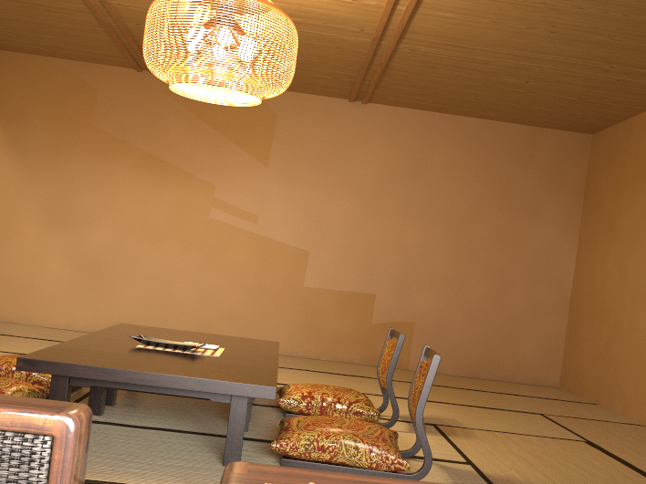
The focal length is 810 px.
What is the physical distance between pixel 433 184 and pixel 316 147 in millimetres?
1185

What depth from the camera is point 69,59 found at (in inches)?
303

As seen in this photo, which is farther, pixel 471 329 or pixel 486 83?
pixel 471 329

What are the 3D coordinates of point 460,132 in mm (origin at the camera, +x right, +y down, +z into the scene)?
(1325, -1051, 7851)

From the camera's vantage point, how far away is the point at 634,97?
6.35 m

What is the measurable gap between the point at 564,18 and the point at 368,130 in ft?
10.3

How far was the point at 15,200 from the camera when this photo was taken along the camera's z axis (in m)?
7.63

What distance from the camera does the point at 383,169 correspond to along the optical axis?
7.80 meters

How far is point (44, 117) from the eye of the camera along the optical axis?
767 centimetres

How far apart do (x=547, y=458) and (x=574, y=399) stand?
118 inches

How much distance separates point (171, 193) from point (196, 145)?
515mm

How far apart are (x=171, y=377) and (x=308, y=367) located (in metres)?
3.90

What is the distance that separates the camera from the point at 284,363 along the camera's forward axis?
23.2ft

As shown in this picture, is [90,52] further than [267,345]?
Yes

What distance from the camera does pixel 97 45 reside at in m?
7.00

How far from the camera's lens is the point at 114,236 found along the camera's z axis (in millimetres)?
7661

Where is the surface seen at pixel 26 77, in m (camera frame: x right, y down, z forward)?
(-2.75, -1.51, 7.67)

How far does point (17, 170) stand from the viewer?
25.1ft

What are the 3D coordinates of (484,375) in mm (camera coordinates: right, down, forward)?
(1570, 1307, 7783)

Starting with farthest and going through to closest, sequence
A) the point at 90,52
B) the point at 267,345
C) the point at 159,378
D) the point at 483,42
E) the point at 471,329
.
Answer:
the point at 471,329 > the point at 90,52 > the point at 483,42 > the point at 267,345 > the point at 159,378

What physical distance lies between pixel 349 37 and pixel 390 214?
234 centimetres

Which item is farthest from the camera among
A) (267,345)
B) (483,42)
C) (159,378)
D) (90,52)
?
(90,52)

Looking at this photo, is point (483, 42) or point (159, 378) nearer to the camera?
point (159, 378)
